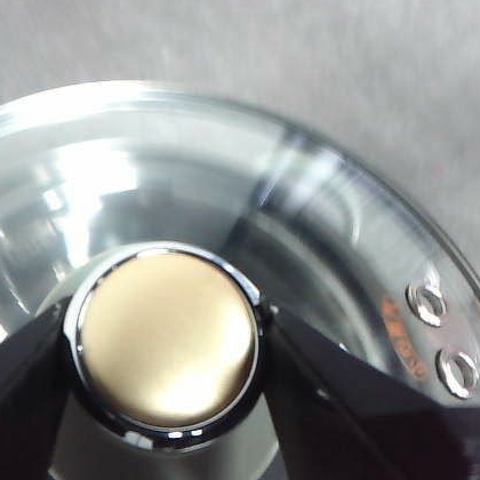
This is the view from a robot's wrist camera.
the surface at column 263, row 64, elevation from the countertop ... 0.0 inches
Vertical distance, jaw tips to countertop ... 9.3 inches
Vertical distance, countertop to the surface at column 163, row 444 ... 9.9 inches
